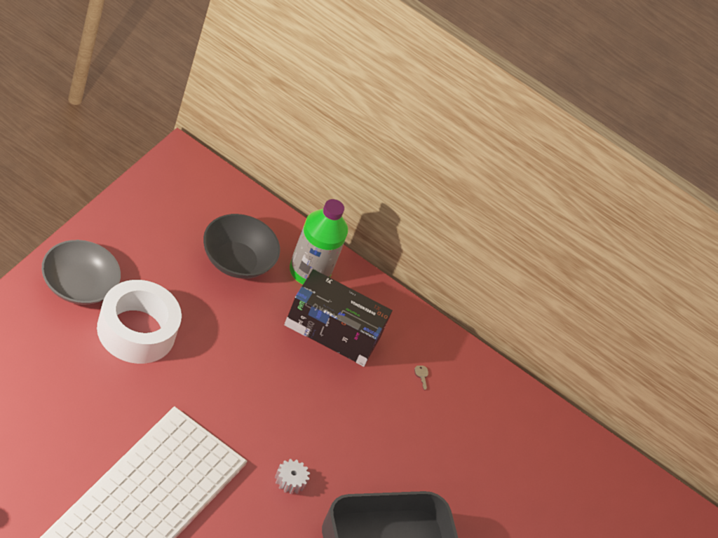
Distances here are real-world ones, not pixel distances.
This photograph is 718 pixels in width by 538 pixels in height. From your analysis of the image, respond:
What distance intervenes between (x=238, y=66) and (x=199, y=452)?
614 mm

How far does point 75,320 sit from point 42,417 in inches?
6.95

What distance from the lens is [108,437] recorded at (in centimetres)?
280.3

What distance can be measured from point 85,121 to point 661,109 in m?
1.319

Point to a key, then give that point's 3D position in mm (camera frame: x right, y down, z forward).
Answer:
(421, 374), at (93, 157, 3009)

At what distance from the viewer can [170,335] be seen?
287.7cm

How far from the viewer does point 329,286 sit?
2.979 m

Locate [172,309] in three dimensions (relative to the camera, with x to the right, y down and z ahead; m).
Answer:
(-0.267, 0.059, 2.907)

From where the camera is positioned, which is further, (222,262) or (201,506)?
(222,262)

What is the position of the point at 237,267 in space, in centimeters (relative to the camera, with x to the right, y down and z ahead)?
(-18.3, -0.2, 304.3)

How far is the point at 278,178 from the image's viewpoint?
10.335ft

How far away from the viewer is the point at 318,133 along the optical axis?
3.039m

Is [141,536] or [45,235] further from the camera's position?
[45,235]

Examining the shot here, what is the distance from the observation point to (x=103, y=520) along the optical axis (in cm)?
270.4

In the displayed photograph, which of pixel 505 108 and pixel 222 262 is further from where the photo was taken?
pixel 222 262

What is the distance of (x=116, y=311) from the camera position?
9.577ft

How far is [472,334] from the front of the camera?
310.7 cm

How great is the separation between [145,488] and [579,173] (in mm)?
733

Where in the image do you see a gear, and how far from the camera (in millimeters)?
(292, 476), 2818 millimeters
